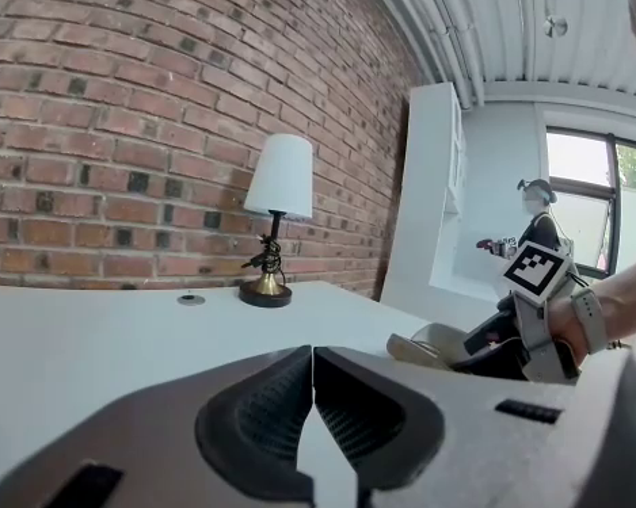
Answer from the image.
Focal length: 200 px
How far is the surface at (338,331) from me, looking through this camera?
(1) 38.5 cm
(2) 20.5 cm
(1)
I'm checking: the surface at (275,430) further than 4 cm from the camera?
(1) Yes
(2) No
(1)
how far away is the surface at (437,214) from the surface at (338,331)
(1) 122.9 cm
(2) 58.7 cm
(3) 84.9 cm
(3)
